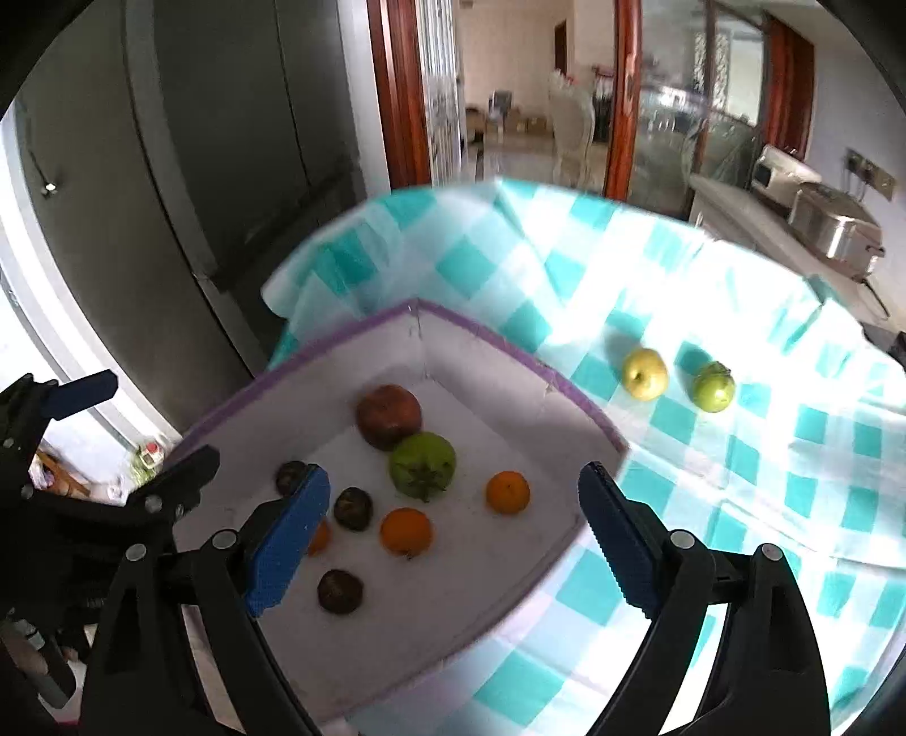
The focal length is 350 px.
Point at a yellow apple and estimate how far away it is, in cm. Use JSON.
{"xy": [644, 373], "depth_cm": 35.3}
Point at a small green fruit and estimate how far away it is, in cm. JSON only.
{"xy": [714, 387], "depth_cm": 33.2}
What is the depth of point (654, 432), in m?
0.349
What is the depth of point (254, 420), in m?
0.285
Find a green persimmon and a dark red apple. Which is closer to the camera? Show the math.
Green persimmon: pixel (422, 465), depth: about 28.4 cm
Dark red apple: pixel (388, 416), depth: about 32.2 cm
Compare the depths: 28.4 < 32.2
Answer: green persimmon
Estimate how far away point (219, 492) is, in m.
0.281
